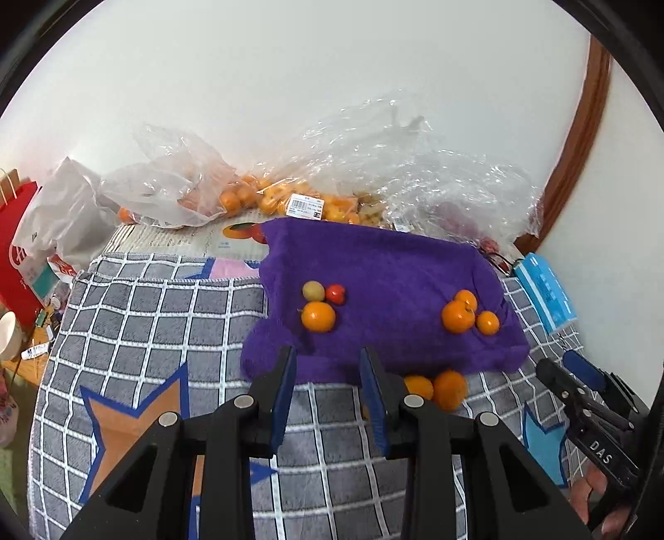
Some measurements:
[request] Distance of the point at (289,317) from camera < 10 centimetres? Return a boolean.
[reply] false
